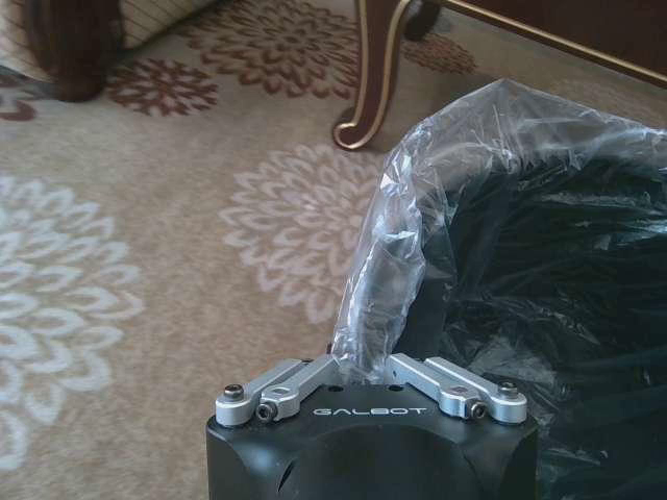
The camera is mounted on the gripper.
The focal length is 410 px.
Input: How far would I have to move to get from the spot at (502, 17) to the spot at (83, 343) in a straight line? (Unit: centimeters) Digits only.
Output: 71.3
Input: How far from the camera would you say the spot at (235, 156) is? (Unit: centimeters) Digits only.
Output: 74.5
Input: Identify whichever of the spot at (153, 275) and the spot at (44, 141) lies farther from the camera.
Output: spot at (44, 141)
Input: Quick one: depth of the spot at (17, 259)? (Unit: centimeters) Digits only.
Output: 52.2
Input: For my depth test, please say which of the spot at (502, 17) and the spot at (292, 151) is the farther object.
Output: spot at (292, 151)
